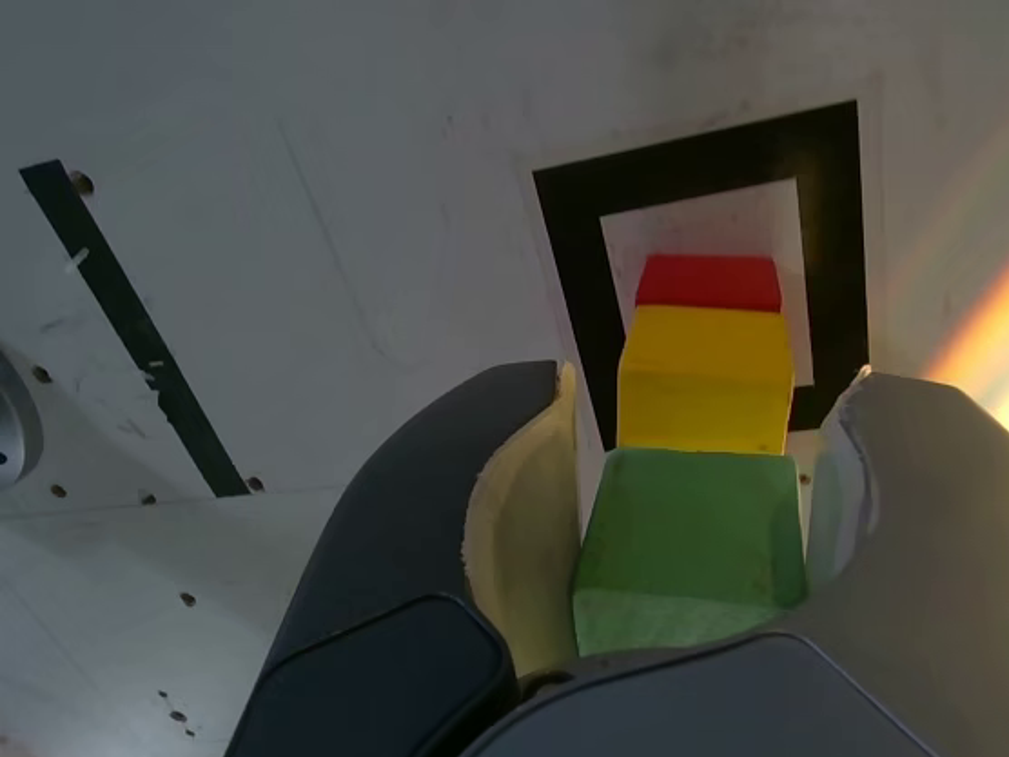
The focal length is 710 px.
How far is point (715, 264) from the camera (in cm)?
22.3
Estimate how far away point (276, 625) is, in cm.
37.5
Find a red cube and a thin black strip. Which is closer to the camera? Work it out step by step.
Red cube: at (708, 280), depth ≈ 21.3 cm
Thin black strip: at (127, 327), depth ≈ 28.9 cm
Comparison: 21.3 < 28.9
Closer: red cube
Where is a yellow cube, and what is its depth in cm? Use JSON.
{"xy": [706, 382], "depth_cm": 17.2}
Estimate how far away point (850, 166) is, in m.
0.21
